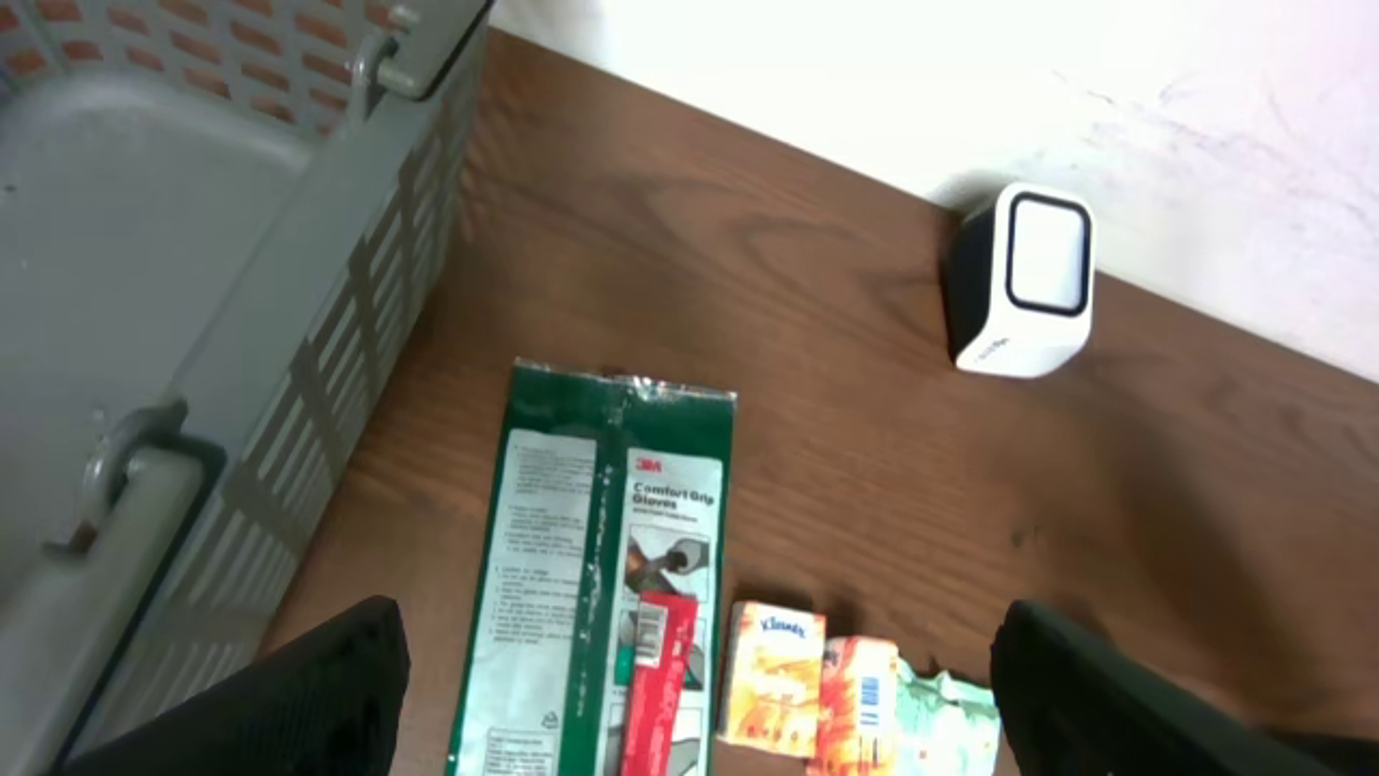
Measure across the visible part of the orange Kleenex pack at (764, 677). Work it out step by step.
True size ≈ 5.2 cm
Edges: (726, 673), (820, 683)
Apparent size = √((820 - 726)² + (683 - 673)²) = 95 px
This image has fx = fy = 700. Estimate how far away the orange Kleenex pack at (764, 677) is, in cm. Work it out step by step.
Distance = focal length · true size / apparent size = 700 · 5.2 / 95 = 38.3 cm
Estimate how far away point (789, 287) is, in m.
0.515
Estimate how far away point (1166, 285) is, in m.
0.626
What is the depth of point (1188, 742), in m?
0.060
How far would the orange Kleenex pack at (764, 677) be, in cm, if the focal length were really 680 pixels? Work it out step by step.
Distance = focal length · true size / apparent size = 680 · 5.2 / 95 = 37.2 cm
